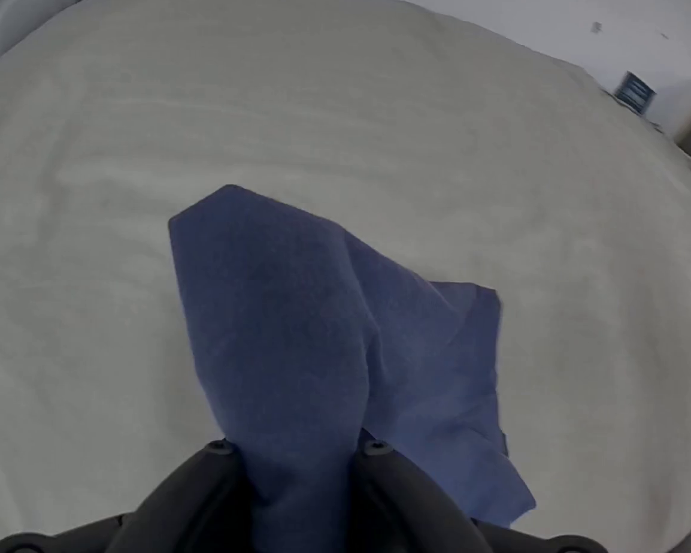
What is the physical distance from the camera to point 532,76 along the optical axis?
1.986 feet

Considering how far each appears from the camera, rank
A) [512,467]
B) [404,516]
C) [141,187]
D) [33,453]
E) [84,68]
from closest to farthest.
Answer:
[404,516] → [33,453] → [512,467] → [141,187] → [84,68]

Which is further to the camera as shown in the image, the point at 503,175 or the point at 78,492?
the point at 503,175

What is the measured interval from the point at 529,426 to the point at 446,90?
438 millimetres

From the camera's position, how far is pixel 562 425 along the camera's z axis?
0.247 meters

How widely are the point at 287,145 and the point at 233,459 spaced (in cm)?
28.9

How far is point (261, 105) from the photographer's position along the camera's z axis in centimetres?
33.1

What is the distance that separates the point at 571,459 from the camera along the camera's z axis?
0.234m

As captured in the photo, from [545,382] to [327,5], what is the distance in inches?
28.77

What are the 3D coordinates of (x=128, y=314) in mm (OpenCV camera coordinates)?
(-152, 27, 205)

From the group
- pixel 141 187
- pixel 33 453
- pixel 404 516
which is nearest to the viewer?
pixel 404 516

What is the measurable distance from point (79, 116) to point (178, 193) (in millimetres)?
191

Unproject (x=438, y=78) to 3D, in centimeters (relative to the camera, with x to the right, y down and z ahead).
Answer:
(15.0, -30.2, 45.6)

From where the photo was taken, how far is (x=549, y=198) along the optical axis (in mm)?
375

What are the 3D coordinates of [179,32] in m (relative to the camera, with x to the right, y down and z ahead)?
(-0.243, -0.383, 0.392)

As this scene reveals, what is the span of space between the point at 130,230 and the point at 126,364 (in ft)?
0.357

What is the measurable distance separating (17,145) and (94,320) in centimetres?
26.4

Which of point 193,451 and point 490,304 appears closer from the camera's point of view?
point 193,451

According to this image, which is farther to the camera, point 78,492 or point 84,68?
point 84,68

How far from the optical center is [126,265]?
0.220 meters

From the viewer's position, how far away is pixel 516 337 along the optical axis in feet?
0.898

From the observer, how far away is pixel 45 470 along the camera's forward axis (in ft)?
0.453

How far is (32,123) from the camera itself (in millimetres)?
255
